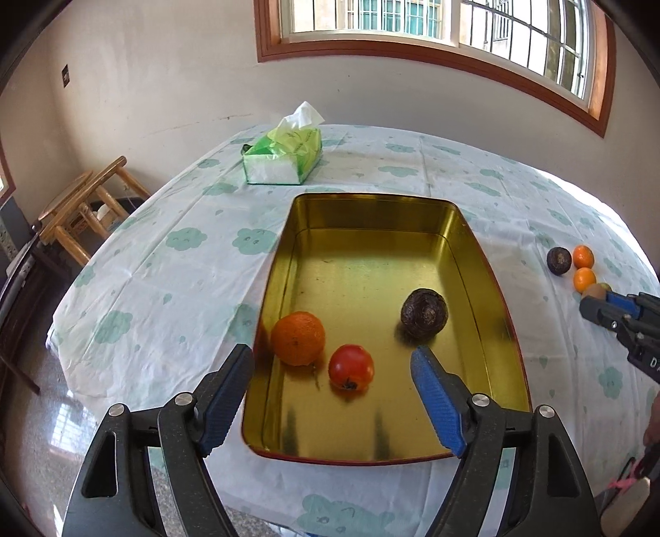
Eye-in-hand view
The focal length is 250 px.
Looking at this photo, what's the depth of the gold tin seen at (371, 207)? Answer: Somewhere near 258 mm.
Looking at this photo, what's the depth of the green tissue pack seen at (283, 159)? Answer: Somewhere near 331 mm.
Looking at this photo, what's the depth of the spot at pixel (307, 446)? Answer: Somewhere near 144 mm.
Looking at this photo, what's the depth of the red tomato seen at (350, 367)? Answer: Somewhere near 155 mm.
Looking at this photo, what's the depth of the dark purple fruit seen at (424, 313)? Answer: Somewhere near 184 mm.
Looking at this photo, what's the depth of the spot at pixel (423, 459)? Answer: Somewhere near 97 mm.
